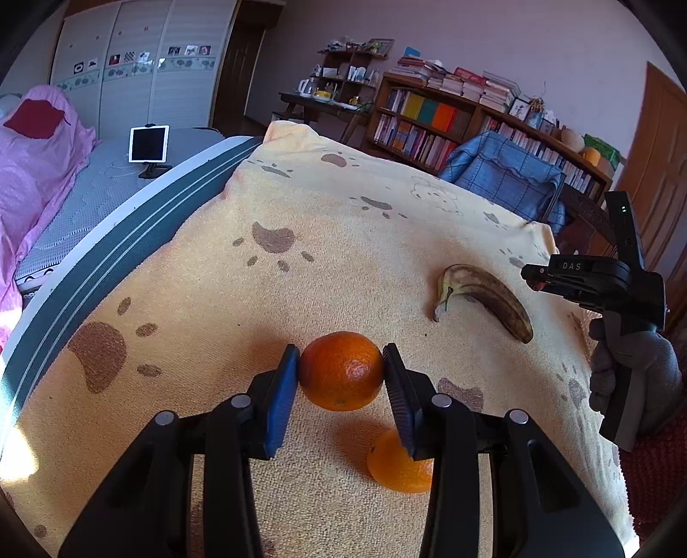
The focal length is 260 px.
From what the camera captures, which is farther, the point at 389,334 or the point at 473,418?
the point at 389,334

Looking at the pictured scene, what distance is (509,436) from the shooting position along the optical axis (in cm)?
5.6

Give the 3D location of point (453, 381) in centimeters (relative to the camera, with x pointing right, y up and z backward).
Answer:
(8.1, -7.1, -16.9)

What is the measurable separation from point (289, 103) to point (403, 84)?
1.379m

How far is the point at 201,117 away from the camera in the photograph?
8.093 feet

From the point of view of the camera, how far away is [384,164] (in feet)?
1.491

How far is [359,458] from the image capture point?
0.380 ft

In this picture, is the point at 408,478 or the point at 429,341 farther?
the point at 429,341

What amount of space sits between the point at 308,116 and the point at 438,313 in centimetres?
303.2

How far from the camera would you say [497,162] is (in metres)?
0.977

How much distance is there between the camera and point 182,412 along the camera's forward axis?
0.103 metres

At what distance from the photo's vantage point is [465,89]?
3.537 ft

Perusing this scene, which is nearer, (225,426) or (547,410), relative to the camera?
(225,426)

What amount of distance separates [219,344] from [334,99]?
2.558m

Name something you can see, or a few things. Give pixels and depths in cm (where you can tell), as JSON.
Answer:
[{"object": "yellow paw-print blanket", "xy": [301, 266], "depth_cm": 21.1}, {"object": "tablet", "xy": [148, 144], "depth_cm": 80.9}, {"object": "pink bed", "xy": [30, 180]}, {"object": "brown-spotted banana", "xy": [485, 298], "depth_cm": 23.8}]

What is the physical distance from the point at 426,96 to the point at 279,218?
69.09 inches

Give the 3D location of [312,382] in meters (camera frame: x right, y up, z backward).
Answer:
(-0.012, -0.041, -0.103)

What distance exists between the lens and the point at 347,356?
0.343ft
